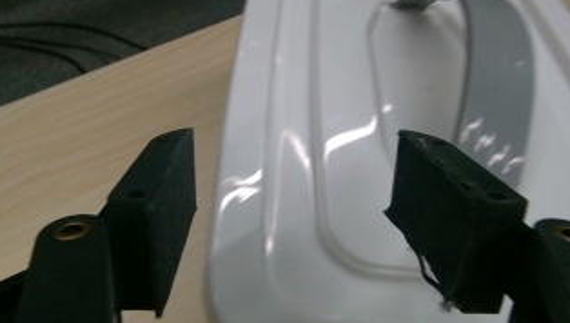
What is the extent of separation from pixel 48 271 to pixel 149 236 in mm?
18

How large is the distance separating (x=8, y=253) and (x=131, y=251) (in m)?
0.237

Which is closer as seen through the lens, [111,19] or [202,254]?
[202,254]

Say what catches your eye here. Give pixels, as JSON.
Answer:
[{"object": "glossy white lid", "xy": [363, 180]}, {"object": "grey handle", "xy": [496, 75]}]

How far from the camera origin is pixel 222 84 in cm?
34.6

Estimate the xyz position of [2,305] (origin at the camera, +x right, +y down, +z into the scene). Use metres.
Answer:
(-0.046, 0.024, 0.062)

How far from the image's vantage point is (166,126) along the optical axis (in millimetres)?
315

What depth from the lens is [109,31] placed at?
1330mm

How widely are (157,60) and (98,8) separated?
1.281 meters

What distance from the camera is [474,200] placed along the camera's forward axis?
0.073 meters

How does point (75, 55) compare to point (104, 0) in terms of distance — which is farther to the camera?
point (104, 0)

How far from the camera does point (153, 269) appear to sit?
0.072 meters

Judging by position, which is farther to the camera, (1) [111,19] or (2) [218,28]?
(1) [111,19]

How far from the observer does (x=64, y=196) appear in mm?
272

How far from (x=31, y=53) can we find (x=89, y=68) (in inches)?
8.69

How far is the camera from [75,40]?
1.293m

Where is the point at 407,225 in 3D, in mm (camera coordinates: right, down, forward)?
(29, 15, 97)

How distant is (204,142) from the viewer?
30.9 cm
